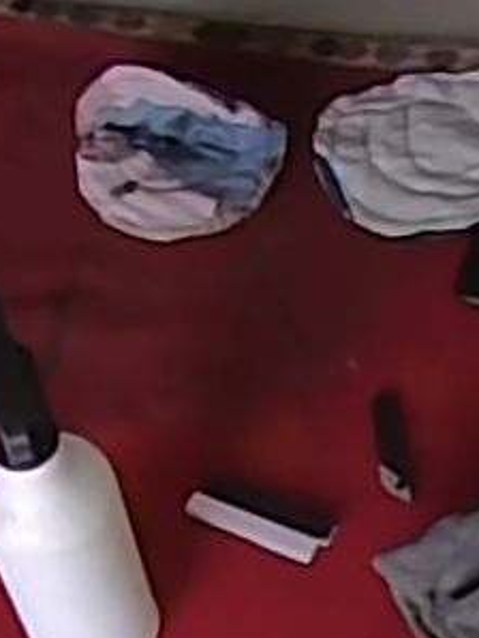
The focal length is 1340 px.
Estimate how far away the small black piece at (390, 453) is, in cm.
79.9
